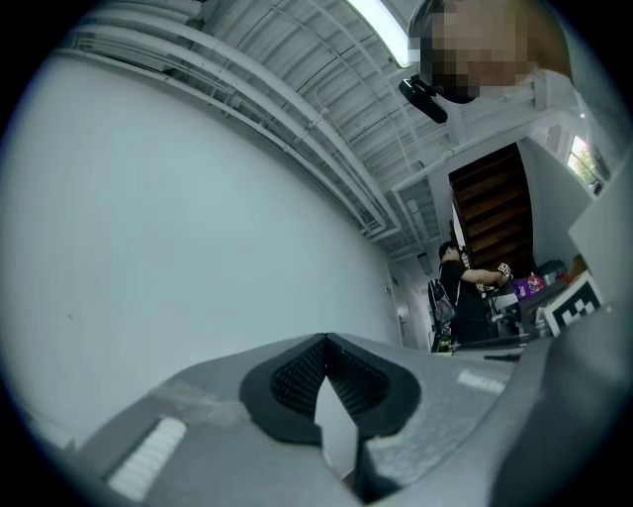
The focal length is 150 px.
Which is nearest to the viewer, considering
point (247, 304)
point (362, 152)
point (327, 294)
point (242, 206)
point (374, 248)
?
point (247, 304)

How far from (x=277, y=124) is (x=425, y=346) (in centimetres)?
496.0

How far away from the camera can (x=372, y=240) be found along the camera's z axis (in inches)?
85.02

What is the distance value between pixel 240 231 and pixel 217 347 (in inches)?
20.54

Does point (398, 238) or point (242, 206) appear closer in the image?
point (242, 206)

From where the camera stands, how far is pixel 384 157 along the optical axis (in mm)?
1418

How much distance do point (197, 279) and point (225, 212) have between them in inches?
14.08

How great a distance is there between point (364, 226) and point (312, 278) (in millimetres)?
1271

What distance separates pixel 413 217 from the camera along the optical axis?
1872 millimetres

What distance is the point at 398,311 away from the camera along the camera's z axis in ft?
6.696

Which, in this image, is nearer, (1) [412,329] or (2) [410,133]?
(2) [410,133]

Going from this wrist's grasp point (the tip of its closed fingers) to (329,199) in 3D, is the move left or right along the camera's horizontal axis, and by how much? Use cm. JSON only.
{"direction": "right", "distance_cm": 11.4}

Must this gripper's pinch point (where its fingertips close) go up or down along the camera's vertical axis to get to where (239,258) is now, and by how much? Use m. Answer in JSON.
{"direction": "up", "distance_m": 0.044}

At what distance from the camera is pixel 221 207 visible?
639mm

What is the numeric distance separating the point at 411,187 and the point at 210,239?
2.189m

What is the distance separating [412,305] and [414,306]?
0.201 metres

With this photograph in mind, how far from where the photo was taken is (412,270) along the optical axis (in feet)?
10.918

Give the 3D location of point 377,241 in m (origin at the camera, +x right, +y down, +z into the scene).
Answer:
(1.006, -0.273, 2.483)

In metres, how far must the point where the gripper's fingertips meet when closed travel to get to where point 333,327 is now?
0.915

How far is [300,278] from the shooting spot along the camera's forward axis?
870mm

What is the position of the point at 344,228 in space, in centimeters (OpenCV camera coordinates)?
(28.4, -32.1, 164.2)

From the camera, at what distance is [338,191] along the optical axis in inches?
56.57

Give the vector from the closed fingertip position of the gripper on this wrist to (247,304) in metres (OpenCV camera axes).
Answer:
(-0.312, 0.149, 0.472)

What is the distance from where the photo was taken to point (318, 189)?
1.548m

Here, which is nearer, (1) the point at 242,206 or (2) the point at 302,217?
(1) the point at 242,206

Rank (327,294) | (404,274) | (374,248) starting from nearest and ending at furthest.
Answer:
1. (327,294)
2. (374,248)
3. (404,274)

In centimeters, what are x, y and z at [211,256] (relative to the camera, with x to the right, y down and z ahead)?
(-44.3, 0.0, 53.3)
